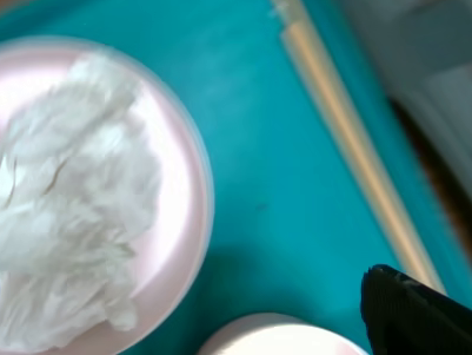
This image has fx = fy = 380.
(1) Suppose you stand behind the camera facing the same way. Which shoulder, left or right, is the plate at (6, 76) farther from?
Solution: right
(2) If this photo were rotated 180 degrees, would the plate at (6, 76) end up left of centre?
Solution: no
